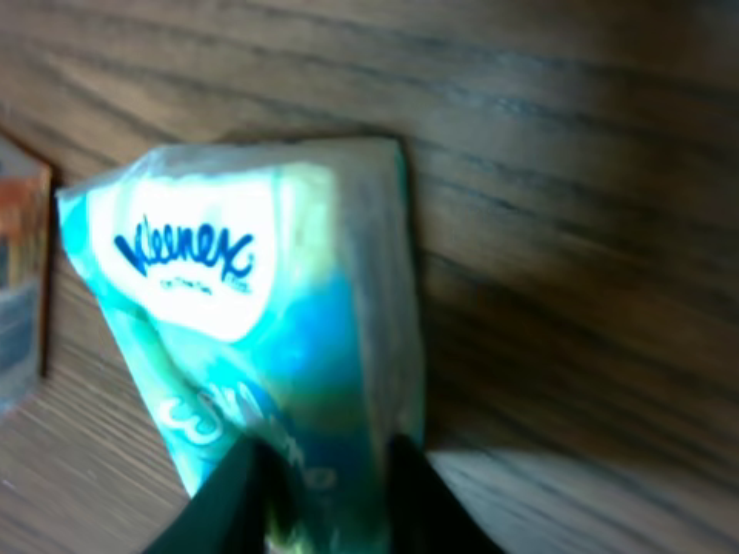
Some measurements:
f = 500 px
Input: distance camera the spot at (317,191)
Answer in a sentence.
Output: Looking through the camera, the spot at (317,191) is about 0.066 m away.
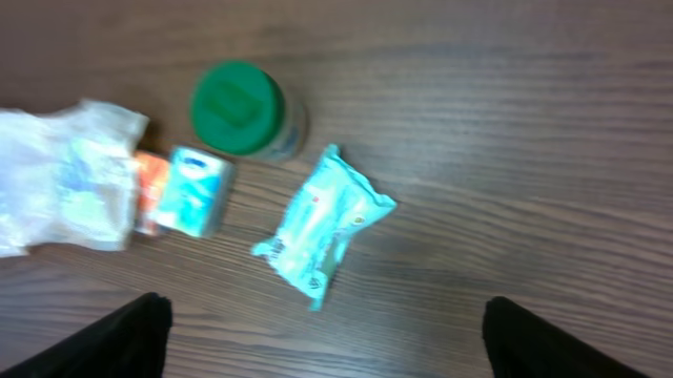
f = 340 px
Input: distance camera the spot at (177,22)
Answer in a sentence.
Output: Looking through the camera, the spot at (177,22) is about 0.343 m away.
